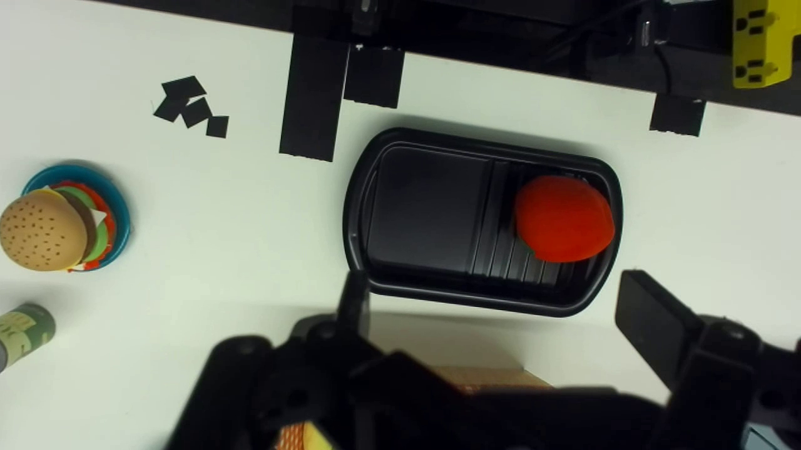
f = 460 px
Does moving the round red plush toy located at [563, 213] to the image centre require increasing its x-coordinate? -> No.
On a slide of this picture viewed from its reverse side, which way from the can located at [26, 322] is the round red plush toy located at [563, 213], left or right? -> Left.
If the items were listed from top to bottom as they appear in the image, would the can located at [26, 322] come after the round red plush toy located at [563, 213]? -> Yes.
